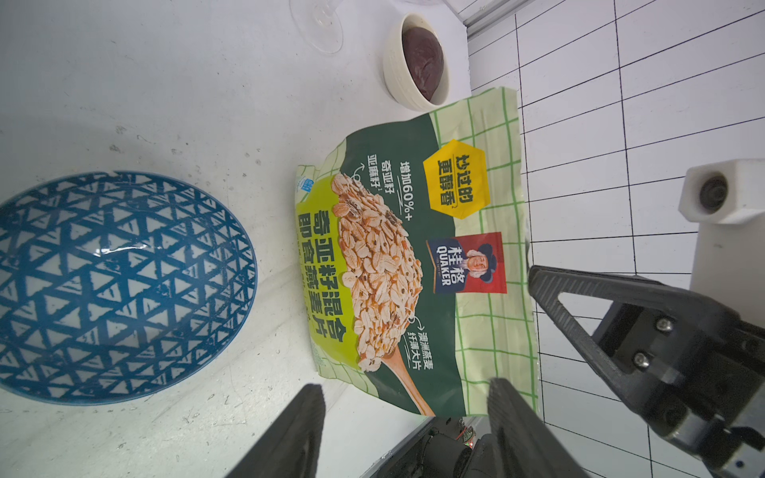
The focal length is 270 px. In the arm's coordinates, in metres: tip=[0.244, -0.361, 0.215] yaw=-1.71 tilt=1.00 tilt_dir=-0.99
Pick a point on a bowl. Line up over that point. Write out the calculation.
Bowl: at (128, 267)
Going straight down, the gripper lands at: (238, 333)
Offset right in the image: about -0.053 m
Offset up in the image: about 0.042 m
Image right, in the arm's axes = (cos(yaw), sin(yaw)) = (cos(-1.71), sin(-1.71)) = (-0.139, -0.990)
Image up, in the arm's axes = (-sin(yaw), cos(yaw)) = (0.990, -0.139)
Move = offset right * image right + offset up * image up = -0.053 * (-0.139, -0.990) + 0.042 * (0.990, -0.139) = (0.049, 0.047) m
Goal = tip + move = (0.244, -0.361) + (0.049, 0.047) = (0.293, -0.314) m
Length of the move = sqrt(0.049^2 + 0.047^2) = 0.068 m
Lined up to begin with (within 0.02 m)? 0.068 >= 0.02, so no
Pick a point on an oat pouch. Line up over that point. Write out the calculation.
Oat pouch: at (410, 208)
Going straight down, the gripper lands at: (238, 333)
Offset right in the image: about 0.077 m
Offset up in the image: about 0.083 m
Image right, in the arm's axes = (cos(yaw), sin(yaw)) = (cos(-1.71), sin(-1.71)) = (-0.139, -0.990)
Image up, in the arm's axes = (-sin(yaw), cos(yaw)) = (0.990, -0.139)
Move = offset right * image right + offset up * image up = 0.077 * (-0.139, -0.990) + 0.083 * (0.990, -0.139) = (0.071, -0.088) m
Goal = tip + move = (0.244, -0.361) + (0.071, -0.088) = (0.315, -0.449) m
Length of the move = sqrt(0.071^2 + (-0.088)^2) = 0.113 m
Lined up to begin with (within 0.02 m)? 0.113 >= 0.02, so no
